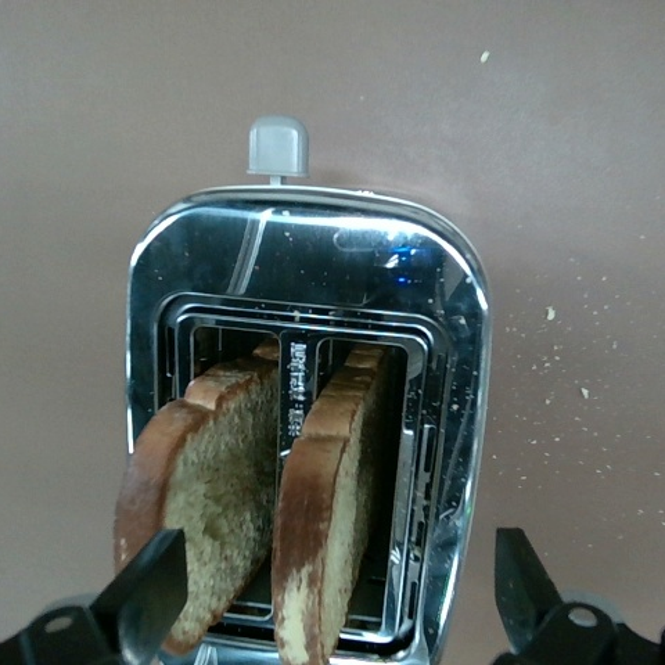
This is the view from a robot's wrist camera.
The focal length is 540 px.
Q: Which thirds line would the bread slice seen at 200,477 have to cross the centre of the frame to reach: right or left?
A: right
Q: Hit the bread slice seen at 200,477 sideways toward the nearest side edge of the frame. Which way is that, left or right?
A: left
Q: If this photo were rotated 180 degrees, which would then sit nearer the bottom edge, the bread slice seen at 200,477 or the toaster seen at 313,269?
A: the toaster
